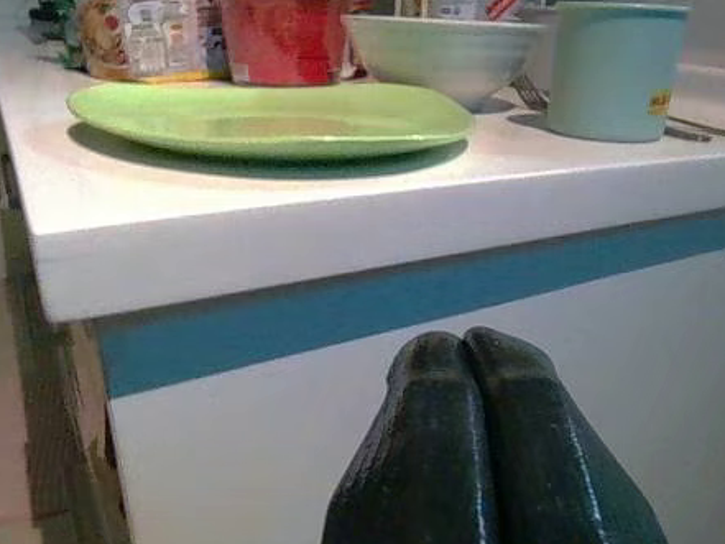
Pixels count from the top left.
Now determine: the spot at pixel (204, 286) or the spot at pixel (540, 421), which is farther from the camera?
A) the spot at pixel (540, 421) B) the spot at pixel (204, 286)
B
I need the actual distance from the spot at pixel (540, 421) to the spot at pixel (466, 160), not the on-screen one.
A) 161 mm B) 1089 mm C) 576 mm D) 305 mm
D
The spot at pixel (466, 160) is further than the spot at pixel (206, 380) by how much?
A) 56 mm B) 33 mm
A
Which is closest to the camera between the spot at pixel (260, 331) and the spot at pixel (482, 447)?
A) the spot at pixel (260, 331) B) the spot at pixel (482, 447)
B
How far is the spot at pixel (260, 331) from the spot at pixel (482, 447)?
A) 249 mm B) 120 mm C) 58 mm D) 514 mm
A
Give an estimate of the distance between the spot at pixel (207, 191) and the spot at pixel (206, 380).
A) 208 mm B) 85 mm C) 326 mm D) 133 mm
B
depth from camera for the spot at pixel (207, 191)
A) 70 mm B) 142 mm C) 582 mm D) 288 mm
D
